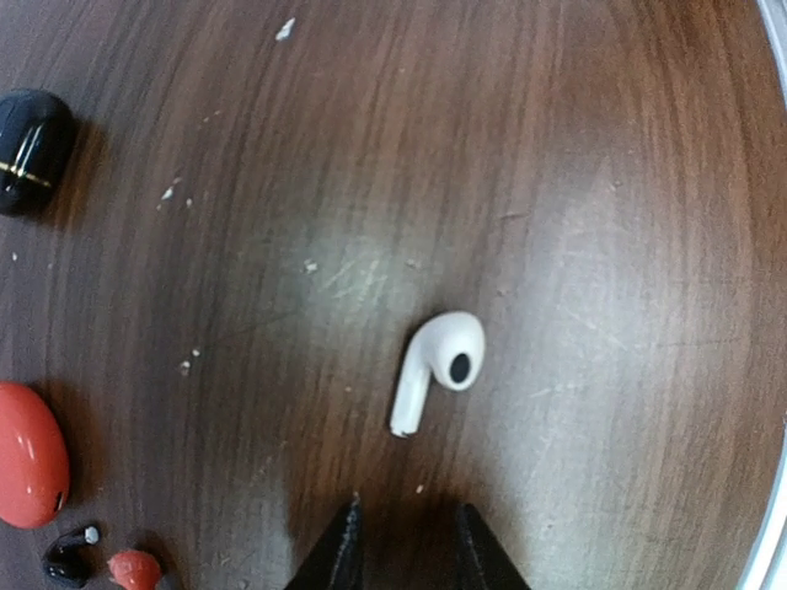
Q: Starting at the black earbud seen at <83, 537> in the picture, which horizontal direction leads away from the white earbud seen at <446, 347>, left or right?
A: Left.
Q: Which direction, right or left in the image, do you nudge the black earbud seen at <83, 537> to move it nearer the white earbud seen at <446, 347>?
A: Right.
